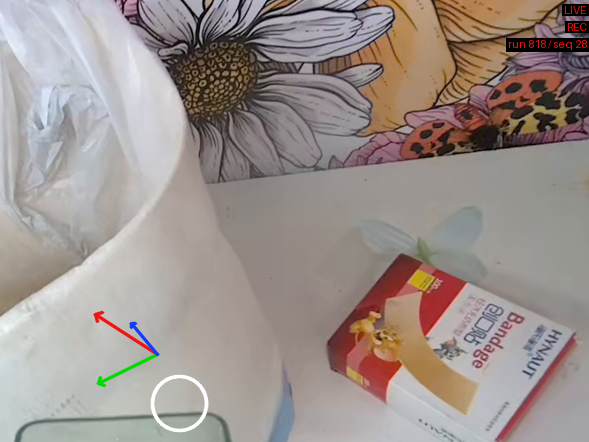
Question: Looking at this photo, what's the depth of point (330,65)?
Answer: approximately 555 mm

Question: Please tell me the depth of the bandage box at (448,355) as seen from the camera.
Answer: approximately 433 mm

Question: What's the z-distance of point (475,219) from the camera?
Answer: approximately 560 mm

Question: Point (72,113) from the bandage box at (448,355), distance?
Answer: approximately 327 mm

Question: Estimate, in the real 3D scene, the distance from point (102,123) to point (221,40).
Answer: approximately 223 mm

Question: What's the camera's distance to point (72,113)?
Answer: approximately 339 mm

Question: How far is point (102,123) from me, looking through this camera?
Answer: approximately 339 mm

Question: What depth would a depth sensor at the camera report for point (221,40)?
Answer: approximately 532 mm

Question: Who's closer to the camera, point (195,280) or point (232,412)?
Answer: point (195,280)

